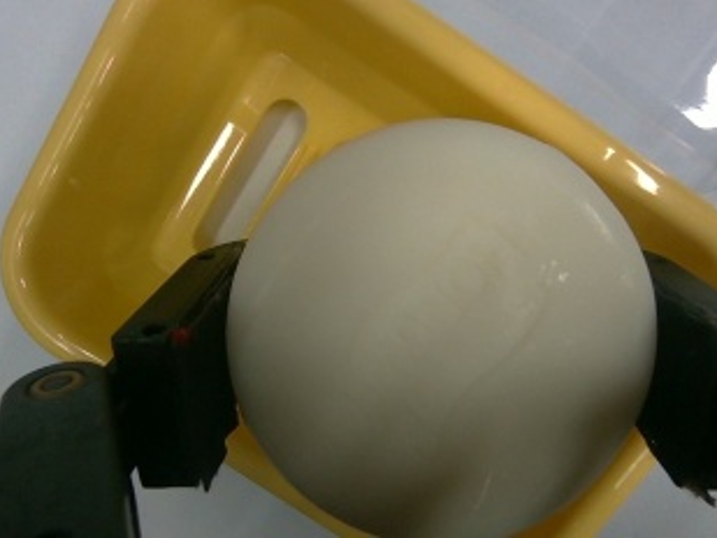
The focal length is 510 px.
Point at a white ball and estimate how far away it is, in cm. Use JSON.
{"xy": [442, 311], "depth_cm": 6.8}
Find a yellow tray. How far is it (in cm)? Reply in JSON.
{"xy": [212, 49], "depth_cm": 10.9}
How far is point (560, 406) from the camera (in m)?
0.07
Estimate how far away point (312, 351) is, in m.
0.07
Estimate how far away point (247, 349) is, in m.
0.08
